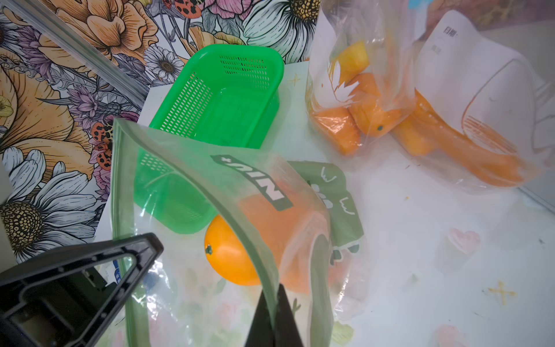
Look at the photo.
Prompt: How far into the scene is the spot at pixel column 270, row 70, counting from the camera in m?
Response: 0.394

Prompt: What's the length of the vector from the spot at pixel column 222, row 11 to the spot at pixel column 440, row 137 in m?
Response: 0.449

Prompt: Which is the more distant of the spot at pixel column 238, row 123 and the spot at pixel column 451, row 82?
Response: spot at pixel column 238, row 123

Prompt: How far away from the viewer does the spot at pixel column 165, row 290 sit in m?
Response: 0.402

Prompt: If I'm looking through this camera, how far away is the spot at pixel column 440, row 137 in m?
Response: 0.250

